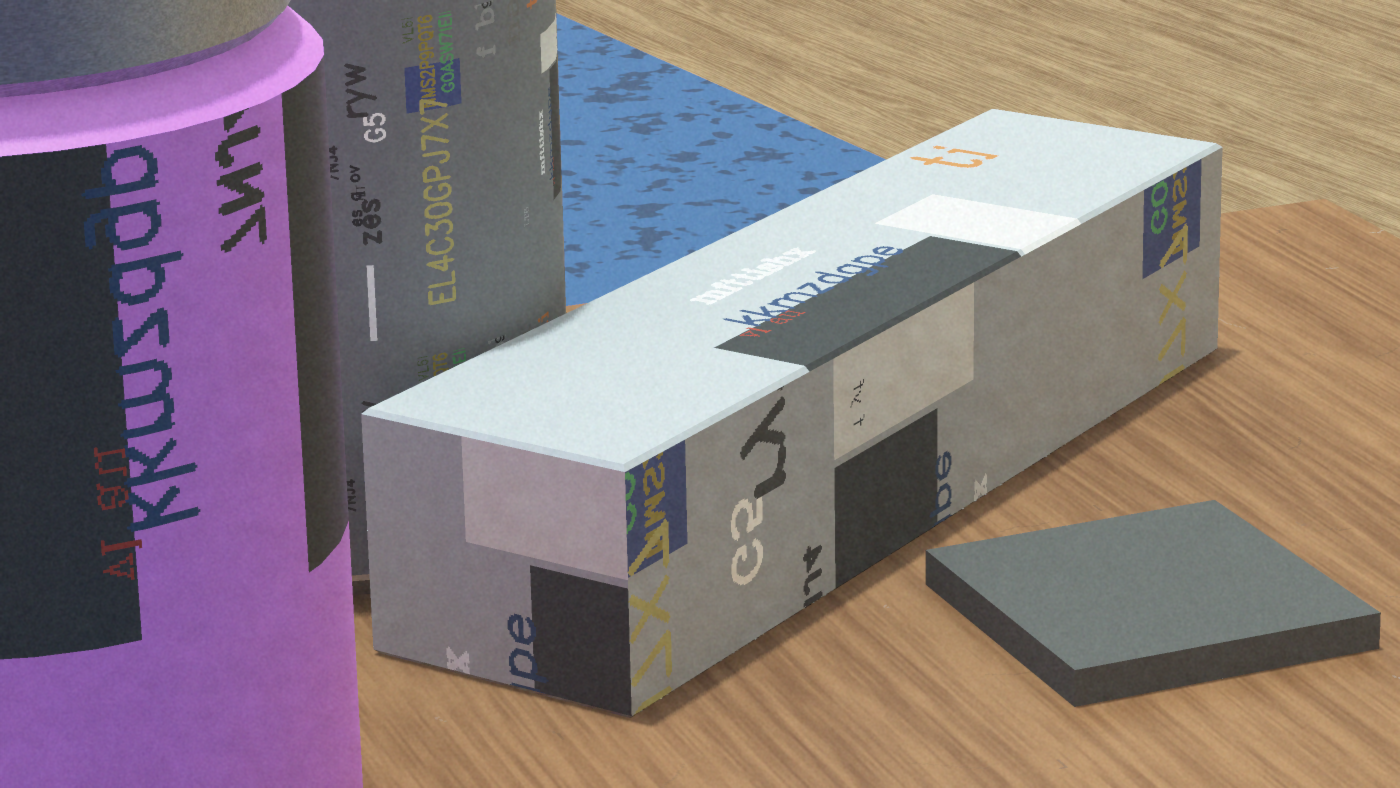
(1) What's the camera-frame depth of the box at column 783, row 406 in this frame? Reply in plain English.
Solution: It's about 23.8 in away.
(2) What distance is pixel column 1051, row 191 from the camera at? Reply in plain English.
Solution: 27.3 in from the camera.
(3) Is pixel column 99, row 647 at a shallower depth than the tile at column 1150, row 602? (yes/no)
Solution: yes
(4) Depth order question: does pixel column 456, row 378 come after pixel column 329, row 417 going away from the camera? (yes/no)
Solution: yes
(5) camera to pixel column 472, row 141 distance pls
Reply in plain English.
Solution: Somewhere near 24.1 in.
